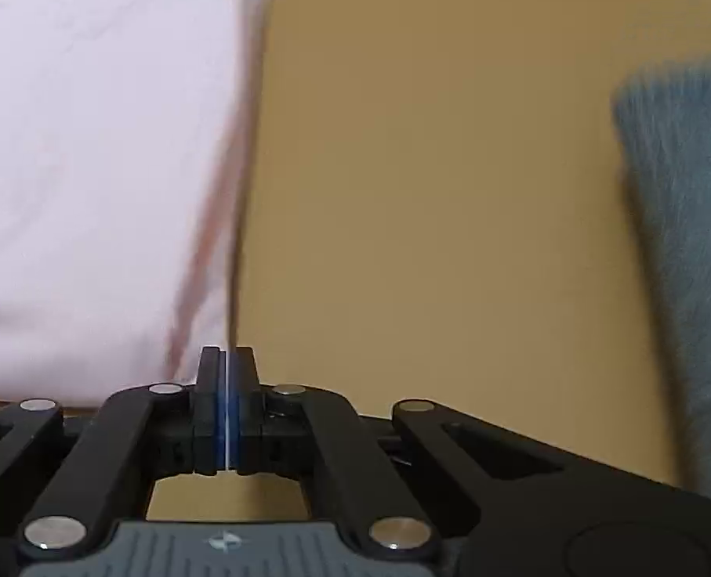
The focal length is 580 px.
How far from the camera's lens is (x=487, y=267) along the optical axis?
0.651 ft

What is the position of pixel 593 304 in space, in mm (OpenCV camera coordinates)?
(80, 7, 186)

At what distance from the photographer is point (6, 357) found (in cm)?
19.5

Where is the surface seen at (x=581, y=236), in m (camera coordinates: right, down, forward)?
(0.081, -0.016, 0.197)

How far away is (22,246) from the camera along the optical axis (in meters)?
0.222

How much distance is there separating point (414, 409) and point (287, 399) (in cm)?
2.3

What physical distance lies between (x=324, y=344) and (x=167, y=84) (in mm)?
151

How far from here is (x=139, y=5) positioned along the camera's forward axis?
29.2 centimetres

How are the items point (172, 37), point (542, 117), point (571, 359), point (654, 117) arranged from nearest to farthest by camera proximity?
point (654, 117) → point (571, 359) → point (542, 117) → point (172, 37)

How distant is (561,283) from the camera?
0.625 ft

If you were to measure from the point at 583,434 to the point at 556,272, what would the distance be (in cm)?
5.5

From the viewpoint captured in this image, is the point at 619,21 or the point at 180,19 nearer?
the point at 619,21

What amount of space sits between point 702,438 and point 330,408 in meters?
0.098

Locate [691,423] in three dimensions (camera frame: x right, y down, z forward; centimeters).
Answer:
(8.7, 3.6, 13.0)

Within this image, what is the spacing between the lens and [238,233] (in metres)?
0.220

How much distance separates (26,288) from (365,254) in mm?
135

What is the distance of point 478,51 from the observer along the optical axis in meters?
0.242

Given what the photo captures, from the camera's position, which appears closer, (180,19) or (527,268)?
(527,268)

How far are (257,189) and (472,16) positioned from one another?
0.132 meters

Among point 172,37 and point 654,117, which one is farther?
point 172,37

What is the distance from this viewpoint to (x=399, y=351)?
191mm

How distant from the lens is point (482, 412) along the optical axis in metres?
0.178

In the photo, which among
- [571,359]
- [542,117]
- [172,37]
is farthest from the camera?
[172,37]
